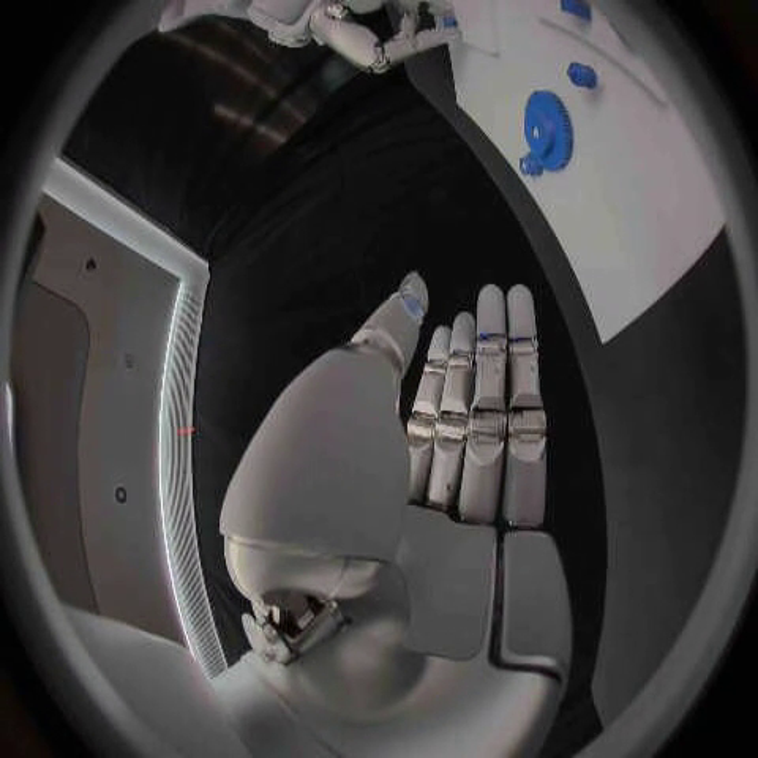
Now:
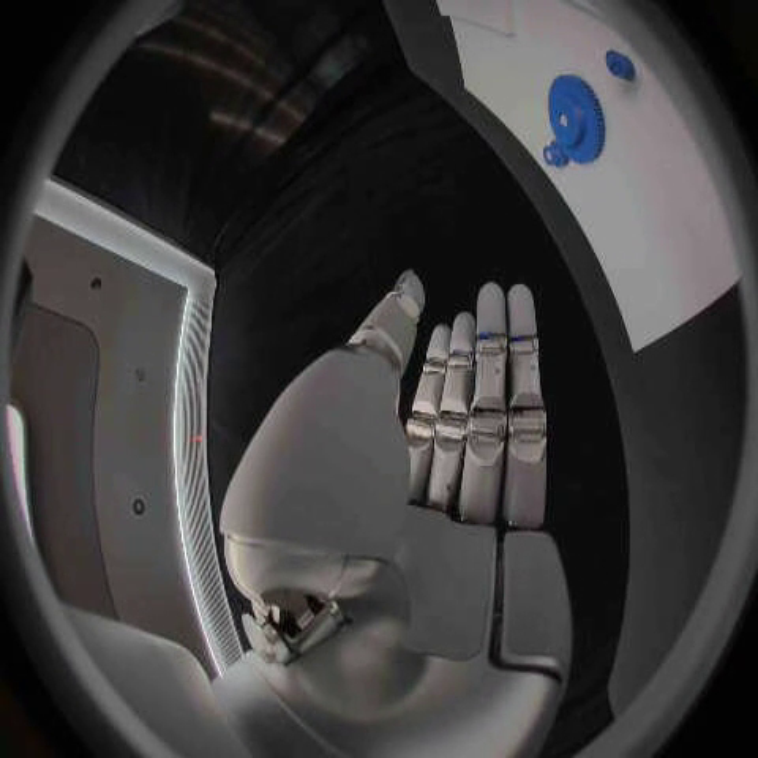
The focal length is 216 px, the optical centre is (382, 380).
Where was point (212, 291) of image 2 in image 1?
[205, 284]
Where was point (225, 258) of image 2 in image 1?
[219, 251]
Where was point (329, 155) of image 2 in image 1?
[327, 158]
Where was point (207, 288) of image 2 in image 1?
[200, 280]
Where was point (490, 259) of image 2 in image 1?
[476, 267]
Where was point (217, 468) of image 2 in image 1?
[201, 460]
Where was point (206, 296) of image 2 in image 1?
[198, 288]
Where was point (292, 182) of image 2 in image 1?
[291, 182]
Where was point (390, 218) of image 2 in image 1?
[383, 223]
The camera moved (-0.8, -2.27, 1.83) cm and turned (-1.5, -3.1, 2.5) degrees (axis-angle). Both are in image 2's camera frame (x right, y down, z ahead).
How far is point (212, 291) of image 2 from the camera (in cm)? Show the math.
Same point in image 1: (205, 284)
Lens distortion: too large to triangulate
Depth ≈ 126.6 cm
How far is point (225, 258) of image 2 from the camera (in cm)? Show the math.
Same point in image 1: (219, 251)
Lens distortion: too large to triangulate
Depth ≈ 124.5 cm
